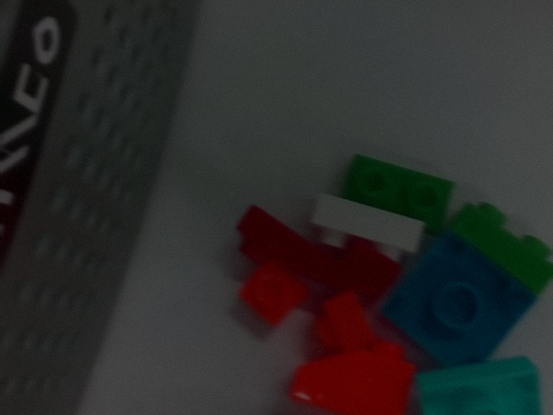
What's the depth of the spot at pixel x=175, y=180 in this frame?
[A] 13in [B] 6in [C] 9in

[C] 9in

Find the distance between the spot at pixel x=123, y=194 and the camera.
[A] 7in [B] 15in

[A] 7in

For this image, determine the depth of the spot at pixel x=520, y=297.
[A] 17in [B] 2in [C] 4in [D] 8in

[D] 8in

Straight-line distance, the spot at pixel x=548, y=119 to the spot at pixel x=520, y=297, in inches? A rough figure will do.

2in.

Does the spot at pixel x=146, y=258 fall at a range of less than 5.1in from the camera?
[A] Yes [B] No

[B] No

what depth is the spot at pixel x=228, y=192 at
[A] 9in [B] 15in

[A] 9in

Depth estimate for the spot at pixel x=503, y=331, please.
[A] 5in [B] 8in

[B] 8in

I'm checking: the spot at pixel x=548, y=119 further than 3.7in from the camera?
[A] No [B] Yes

[B] Yes

